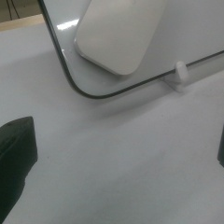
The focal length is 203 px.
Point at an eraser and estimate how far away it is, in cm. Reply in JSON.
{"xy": [118, 37], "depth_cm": 17.6}
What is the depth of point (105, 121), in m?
0.213
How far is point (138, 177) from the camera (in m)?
0.172
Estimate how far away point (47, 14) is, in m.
0.174
